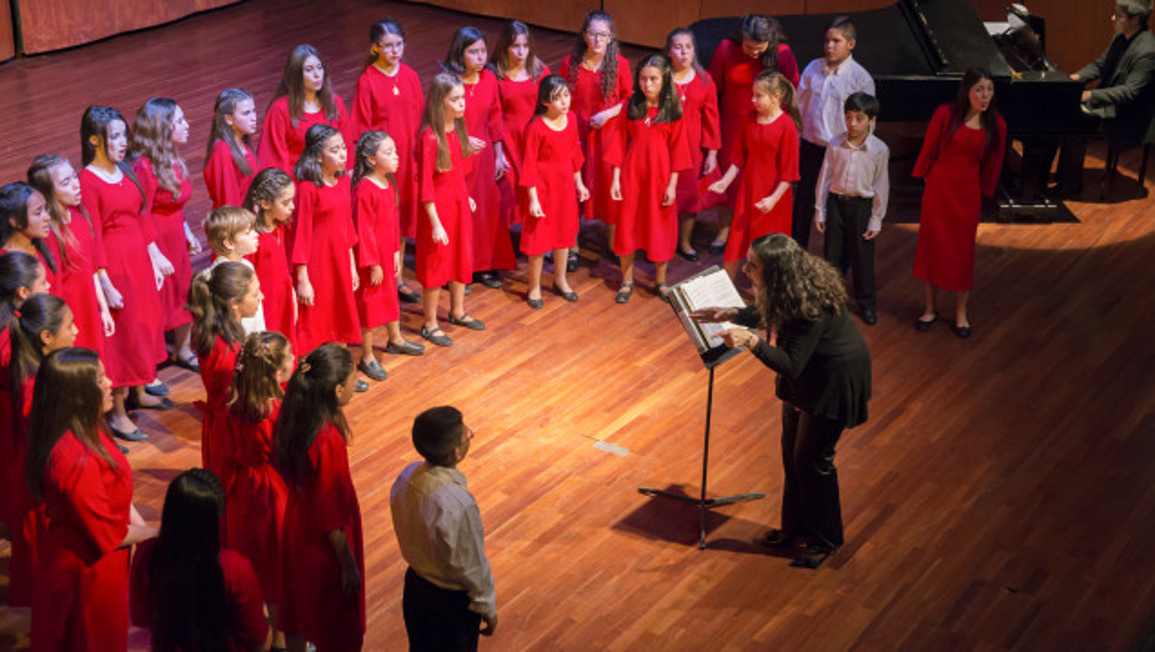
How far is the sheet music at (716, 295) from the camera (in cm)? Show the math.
Edge pixels: (701, 272), (721, 345)
Physical size ≈ 26.5 cm
Size in the image = √((721 - 701)² + (345 - 272)²) = 76 px
Focal length ≈ 1300 px
Depth = focal length · physical size / size in the image = 1300 · 26.5 / 76 = 453.3 cm
